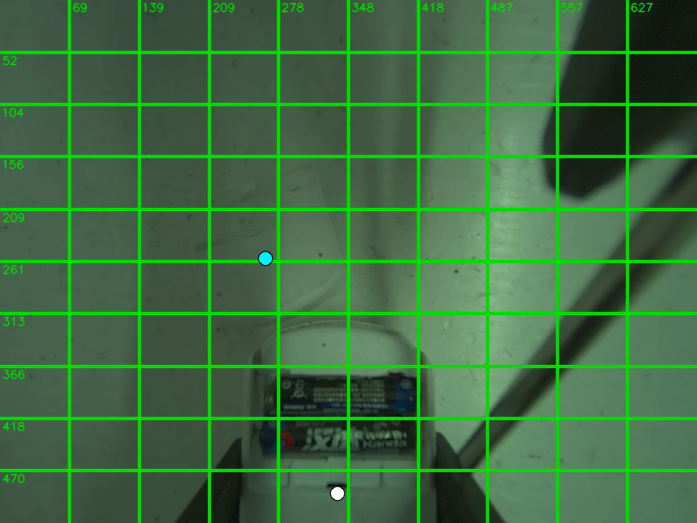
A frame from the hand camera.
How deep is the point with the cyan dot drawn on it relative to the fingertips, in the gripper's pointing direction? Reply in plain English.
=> I'd say 3.1 centimeters.
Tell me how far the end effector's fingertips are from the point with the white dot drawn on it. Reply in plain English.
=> I'd put it at 2.2 centimeters.
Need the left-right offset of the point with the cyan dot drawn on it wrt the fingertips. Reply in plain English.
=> It's 1.8 centimeters left.
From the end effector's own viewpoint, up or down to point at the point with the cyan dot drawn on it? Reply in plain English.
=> I'd say up.
